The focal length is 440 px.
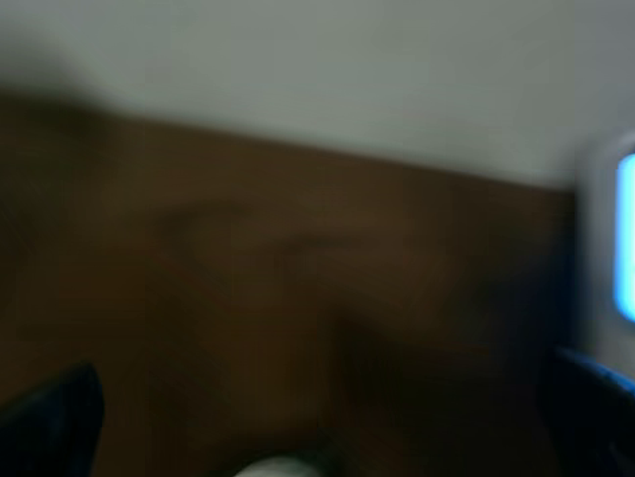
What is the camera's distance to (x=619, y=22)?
0.206m

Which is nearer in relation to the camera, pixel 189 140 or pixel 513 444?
pixel 513 444

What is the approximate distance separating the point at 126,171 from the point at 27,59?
15.6 cm

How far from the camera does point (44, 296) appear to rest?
0.276m

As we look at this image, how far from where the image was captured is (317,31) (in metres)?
0.263

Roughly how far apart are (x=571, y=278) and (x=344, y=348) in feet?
0.443

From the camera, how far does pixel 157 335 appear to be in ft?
0.828

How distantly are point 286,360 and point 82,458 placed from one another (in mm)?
156

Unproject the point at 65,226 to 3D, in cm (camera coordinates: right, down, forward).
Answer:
(-18.2, -0.9, 31.1)

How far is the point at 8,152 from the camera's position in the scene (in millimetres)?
369

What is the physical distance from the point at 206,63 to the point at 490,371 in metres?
0.273

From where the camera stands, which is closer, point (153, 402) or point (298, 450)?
point (298, 450)

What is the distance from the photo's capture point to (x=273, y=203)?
303mm

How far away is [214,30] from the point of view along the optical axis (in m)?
0.287

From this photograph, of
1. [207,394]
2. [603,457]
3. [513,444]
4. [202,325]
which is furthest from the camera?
[202,325]

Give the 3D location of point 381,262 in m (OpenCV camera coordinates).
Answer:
(0.039, 0.015, 0.266)

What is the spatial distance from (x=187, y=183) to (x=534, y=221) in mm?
241

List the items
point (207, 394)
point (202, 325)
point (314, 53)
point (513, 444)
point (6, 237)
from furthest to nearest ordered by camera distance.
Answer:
point (6, 237)
point (314, 53)
point (202, 325)
point (207, 394)
point (513, 444)

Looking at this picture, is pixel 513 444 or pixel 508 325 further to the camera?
pixel 508 325

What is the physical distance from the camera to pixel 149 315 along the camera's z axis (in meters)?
0.260

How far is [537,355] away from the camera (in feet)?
0.733

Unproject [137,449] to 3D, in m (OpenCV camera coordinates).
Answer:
(-0.090, 0.105, 0.215)

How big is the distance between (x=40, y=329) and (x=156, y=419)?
0.101 meters
